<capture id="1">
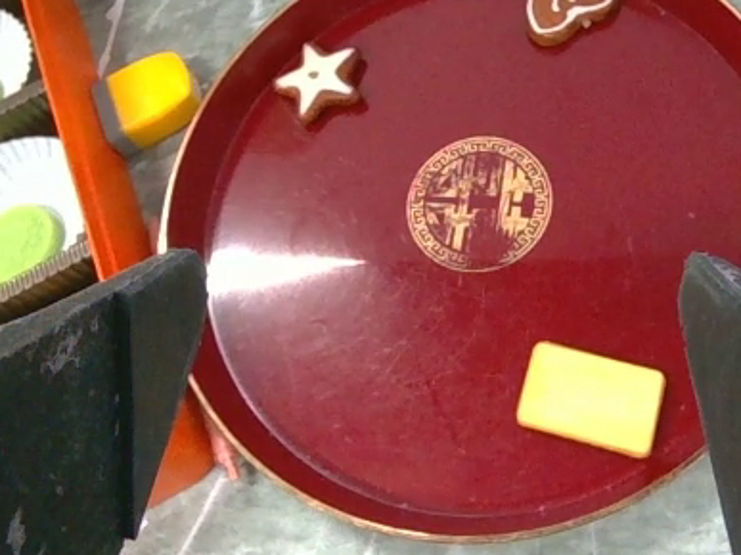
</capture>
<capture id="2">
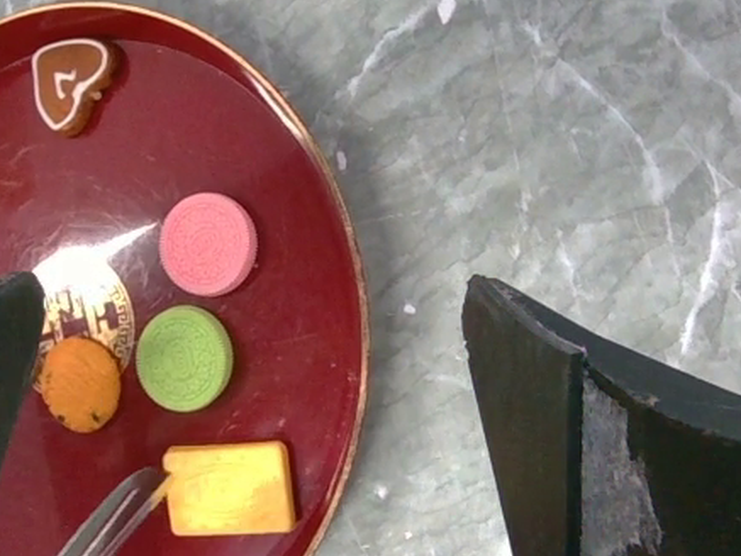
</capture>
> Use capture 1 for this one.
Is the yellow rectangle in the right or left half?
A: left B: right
B: right
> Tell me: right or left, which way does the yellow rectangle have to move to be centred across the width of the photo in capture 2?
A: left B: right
B: right
